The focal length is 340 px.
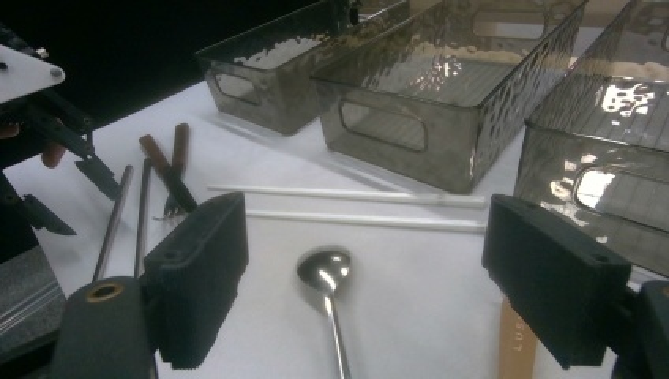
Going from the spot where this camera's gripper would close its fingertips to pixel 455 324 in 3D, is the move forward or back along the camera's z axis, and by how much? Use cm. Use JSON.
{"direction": "forward", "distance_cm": 7.9}

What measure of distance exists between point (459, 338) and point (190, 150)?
33.7cm

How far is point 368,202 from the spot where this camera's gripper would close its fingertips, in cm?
16.8

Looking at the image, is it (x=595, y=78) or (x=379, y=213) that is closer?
(x=379, y=213)

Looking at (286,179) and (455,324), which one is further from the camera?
(286,179)

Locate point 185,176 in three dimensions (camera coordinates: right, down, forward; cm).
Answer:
(-15.4, -1.4, 35.4)

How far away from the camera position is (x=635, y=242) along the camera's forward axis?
18.8cm

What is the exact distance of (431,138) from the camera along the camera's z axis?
0.248 meters

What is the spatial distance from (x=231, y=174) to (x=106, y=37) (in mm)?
654

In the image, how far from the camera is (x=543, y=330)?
0.076 meters

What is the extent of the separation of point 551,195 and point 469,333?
9.7cm

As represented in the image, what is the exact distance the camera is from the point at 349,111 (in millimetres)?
292

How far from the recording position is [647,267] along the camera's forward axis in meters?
0.192

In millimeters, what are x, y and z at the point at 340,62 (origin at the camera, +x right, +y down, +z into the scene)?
(6, -121, 326)

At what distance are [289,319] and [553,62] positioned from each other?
0.326m

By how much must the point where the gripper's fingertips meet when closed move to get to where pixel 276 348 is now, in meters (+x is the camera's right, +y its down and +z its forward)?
(-0.042, 0.085, 0.085)

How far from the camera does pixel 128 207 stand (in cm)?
32.9

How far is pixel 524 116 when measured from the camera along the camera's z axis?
0.307 metres

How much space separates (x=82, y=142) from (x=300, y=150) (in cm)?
18.6

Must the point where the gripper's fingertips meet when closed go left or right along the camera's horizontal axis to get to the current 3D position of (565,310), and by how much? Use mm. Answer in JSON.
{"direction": "right", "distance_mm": 39}

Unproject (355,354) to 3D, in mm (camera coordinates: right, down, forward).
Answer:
(12, 90, 187)

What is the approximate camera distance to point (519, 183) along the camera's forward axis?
218 millimetres

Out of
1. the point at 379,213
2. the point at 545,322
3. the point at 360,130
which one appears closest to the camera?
the point at 545,322

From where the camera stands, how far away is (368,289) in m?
0.217

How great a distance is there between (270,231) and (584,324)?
22.8 cm

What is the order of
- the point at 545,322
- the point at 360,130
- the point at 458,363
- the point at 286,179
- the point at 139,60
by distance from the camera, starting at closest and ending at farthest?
the point at 545,322
the point at 458,363
the point at 360,130
the point at 286,179
the point at 139,60

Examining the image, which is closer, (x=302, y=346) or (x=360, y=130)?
(x=302, y=346)
